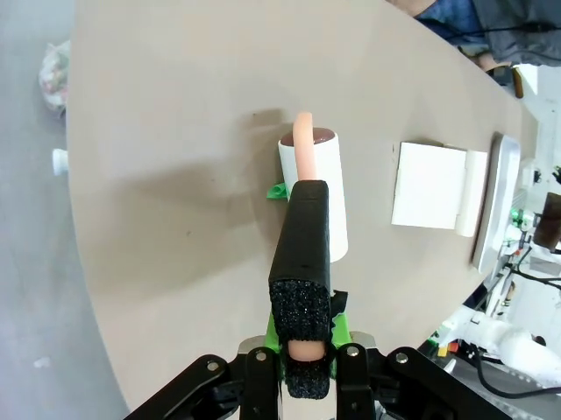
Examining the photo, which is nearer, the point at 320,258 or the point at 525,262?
the point at 320,258

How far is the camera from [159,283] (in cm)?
21.3

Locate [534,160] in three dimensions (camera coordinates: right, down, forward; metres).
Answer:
(1.753, -0.378, 1.686)

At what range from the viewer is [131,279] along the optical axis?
0.20 m

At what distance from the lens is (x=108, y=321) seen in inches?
7.60

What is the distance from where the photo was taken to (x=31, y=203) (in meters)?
0.77

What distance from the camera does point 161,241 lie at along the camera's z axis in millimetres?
206

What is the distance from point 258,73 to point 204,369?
0.20 m

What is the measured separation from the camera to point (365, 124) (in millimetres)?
306

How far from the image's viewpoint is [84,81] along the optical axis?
14.8cm

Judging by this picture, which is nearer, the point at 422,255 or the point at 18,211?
the point at 422,255

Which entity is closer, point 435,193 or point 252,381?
point 252,381

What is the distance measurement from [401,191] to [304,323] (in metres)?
0.30

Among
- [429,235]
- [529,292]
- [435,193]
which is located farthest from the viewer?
[529,292]

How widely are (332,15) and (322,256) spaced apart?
234 mm

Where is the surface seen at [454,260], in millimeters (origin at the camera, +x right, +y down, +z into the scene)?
(366, 96, 602)

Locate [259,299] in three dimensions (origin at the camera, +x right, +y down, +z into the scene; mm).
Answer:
(-19, 76, 276)

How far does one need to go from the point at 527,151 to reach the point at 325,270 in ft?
8.40

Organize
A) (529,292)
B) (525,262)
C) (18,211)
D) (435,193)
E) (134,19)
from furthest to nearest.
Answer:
(529,292) > (525,262) > (18,211) > (435,193) > (134,19)

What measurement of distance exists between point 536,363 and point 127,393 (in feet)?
3.66

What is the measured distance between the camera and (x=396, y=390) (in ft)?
0.32

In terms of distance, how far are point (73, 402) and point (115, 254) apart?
1337 mm

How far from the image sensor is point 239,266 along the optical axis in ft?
0.83
